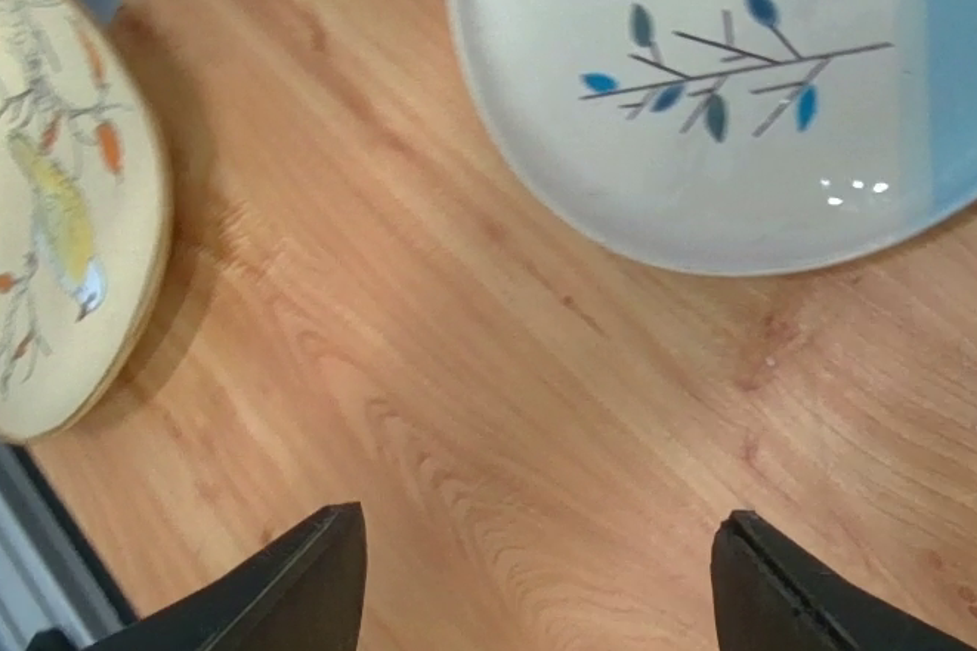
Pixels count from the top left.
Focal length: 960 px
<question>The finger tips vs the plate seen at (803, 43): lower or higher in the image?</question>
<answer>lower</answer>
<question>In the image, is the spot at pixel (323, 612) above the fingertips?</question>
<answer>no</answer>
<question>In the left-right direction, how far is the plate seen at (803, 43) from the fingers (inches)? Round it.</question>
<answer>right 3 inches</answer>
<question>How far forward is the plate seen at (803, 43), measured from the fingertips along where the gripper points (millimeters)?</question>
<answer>166 millimeters</answer>
